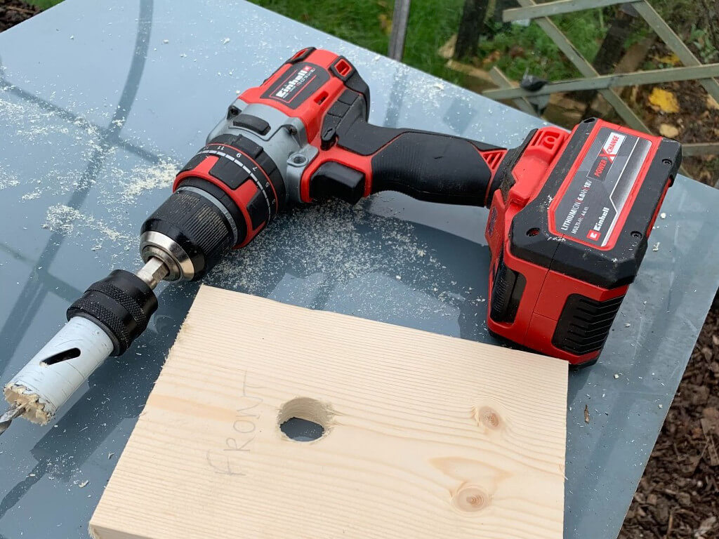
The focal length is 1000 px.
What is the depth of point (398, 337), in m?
0.486
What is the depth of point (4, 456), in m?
0.469
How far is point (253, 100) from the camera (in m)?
0.560
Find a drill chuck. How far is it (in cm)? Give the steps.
Position in the image: (189, 232)
Opposite edges: (145, 261), (231, 201)
Span in the image = √((231 − 145)² + (261 − 201)²) = 105 px
True span ≈ 5.3 cm
Distance from the camera = focal length × true span ÷ span in the image = 1000 × 5.3 ÷ 105 = 50.5 cm
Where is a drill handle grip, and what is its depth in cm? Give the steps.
Position in the image: (414, 161)
Opposite edges: (324, 135), (490, 181)
Span in the image = √((490 − 324)² + (181 − 135)²) = 172 px
True span ≈ 9.6 cm
Distance from the camera = focal length × true span ÷ span in the image = 1000 × 9.6 ÷ 172 = 55.8 cm
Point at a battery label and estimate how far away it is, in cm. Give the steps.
Position in the image: (601, 186)
Opposite edges: (574, 236), (630, 135)
Span in the image = √((630 − 574)² + (236 − 135)²) = 115 px
True span ≈ 5.8 cm
Distance from the camera = focal length × true span ÷ span in the image = 1000 × 5.8 ÷ 115 = 50.4 cm
